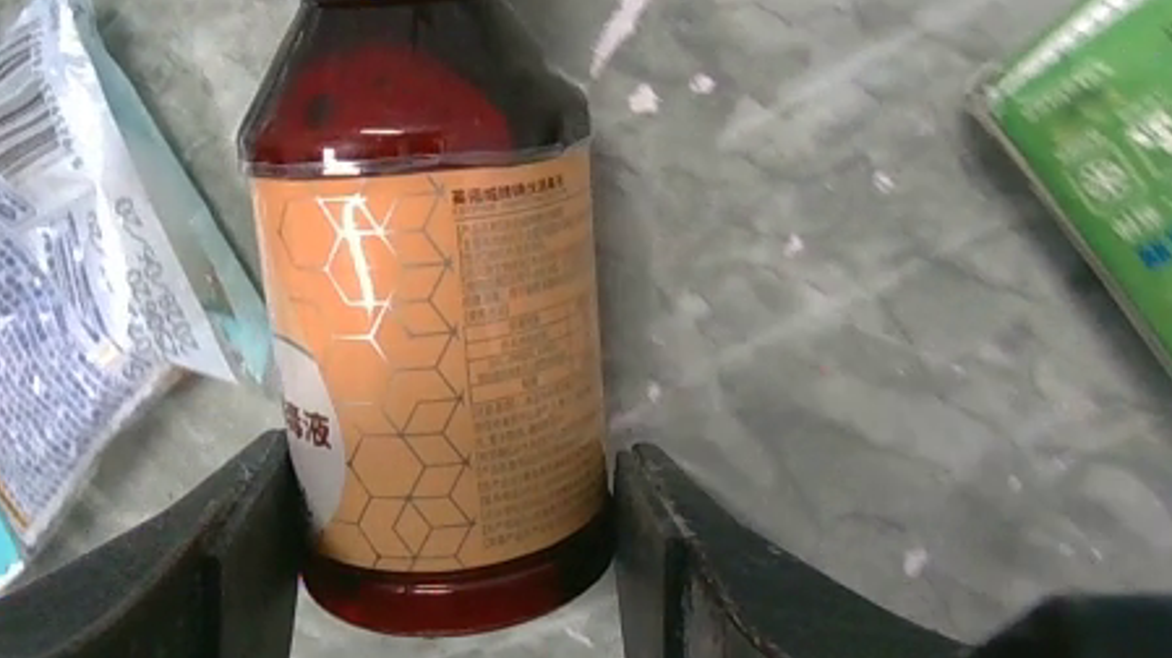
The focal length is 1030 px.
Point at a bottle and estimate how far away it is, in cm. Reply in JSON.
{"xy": [413, 137], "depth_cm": 11.4}
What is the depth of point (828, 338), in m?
0.15
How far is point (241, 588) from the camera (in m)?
0.11
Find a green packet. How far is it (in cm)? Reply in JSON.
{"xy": [1160, 116], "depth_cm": 11.5}
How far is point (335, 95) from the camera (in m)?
0.12
